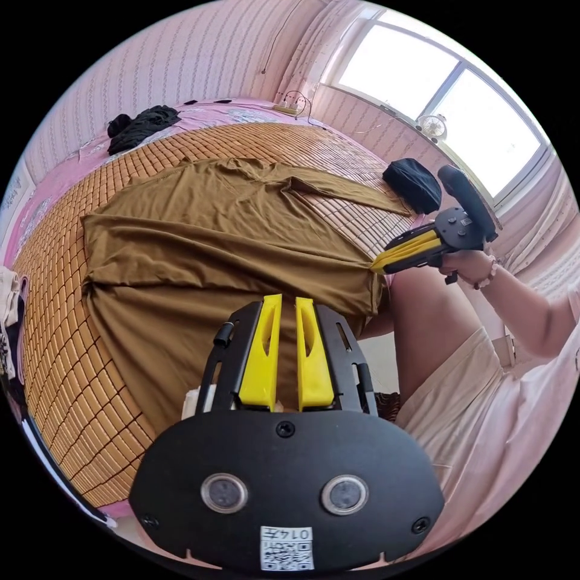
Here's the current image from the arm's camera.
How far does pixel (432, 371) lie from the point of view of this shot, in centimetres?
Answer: 20 cm
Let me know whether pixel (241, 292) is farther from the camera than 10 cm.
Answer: yes
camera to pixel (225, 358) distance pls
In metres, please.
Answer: 0.07 m
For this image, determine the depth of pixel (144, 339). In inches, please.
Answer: 6 in
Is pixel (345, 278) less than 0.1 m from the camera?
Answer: no
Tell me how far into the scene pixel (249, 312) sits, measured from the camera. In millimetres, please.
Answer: 101 mm
